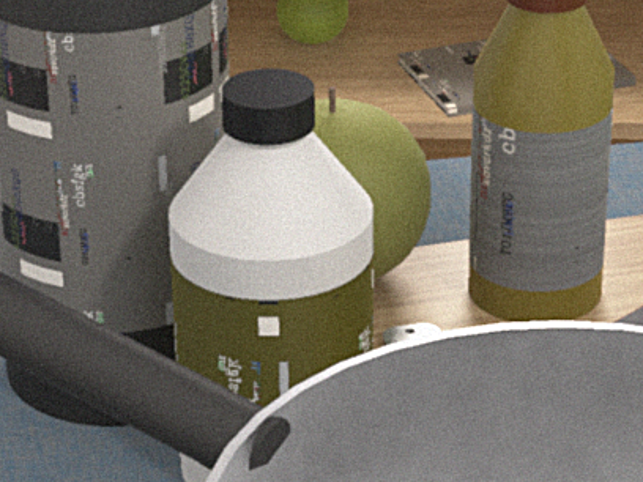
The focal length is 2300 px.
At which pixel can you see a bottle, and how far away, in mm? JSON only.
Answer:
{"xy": [541, 147], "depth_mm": 852}

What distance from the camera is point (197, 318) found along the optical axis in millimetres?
753

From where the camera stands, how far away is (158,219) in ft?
2.605

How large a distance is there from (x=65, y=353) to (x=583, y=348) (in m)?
0.150

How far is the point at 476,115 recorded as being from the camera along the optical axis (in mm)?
866

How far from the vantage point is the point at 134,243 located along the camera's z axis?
795mm

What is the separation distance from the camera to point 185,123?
2.572 feet

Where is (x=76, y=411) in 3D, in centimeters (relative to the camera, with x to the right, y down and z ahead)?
(-8.9, 6.2, 83.0)

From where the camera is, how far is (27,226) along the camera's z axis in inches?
31.50

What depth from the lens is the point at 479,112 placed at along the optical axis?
0.863 meters

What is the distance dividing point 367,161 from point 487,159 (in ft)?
0.150

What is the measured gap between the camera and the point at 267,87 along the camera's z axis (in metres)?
0.739

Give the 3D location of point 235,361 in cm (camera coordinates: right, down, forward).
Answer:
(-2.8, 3.9, 75.1)
